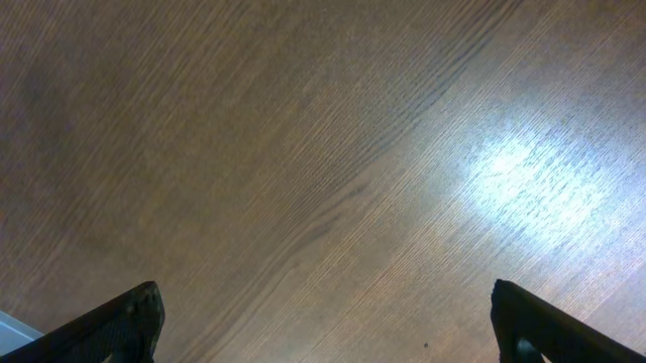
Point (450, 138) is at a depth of 29.1 centimeters.
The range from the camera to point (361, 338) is 33.1 centimeters.
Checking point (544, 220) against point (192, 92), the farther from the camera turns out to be point (544, 220).
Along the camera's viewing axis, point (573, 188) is 30.8 centimeters out.
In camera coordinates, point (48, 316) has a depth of 30.7 centimeters.
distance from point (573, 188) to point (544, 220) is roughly 4.0 centimeters
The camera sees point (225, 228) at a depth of 29.8 centimeters.
